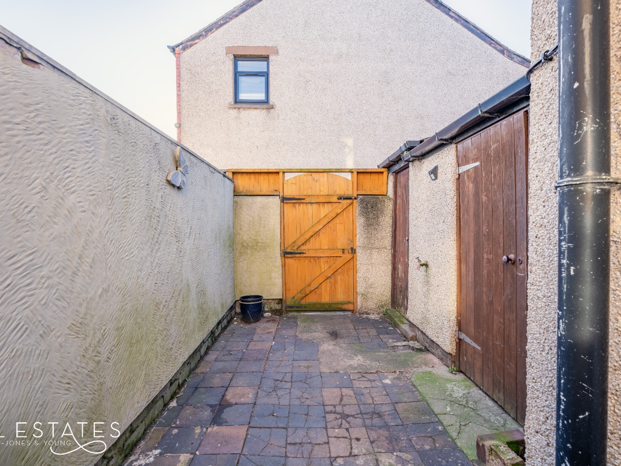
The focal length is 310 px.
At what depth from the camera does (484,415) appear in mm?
2538

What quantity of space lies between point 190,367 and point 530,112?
371 cm

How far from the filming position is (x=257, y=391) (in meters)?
3.03

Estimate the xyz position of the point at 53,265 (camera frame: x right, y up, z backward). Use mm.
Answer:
(-1236, -156, -1507)

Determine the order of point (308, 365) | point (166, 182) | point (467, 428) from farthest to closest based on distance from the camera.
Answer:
point (308, 365) > point (166, 182) > point (467, 428)

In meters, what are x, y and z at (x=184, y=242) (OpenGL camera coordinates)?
(-1.32, -0.10, -3.27)

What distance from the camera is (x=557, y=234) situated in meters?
1.22

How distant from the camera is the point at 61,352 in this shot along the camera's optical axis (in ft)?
5.03

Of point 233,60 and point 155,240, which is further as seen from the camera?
point 233,60

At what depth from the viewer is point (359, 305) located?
5790 millimetres

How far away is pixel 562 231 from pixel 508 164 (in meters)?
1.54

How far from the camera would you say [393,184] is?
5.66 metres

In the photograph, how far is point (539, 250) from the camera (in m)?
1.55

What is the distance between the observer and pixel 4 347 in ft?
4.11

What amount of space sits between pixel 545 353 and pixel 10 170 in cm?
253

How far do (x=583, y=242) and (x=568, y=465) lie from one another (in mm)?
824

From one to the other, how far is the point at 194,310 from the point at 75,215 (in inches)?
84.0

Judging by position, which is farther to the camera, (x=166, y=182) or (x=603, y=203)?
(x=166, y=182)

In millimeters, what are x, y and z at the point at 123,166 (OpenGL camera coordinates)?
(-1277, 456, -2134)

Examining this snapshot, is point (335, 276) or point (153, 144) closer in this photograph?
point (153, 144)

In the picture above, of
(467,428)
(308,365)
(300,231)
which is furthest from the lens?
(300,231)

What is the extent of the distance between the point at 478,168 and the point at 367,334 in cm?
283

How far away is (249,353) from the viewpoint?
13.1 ft
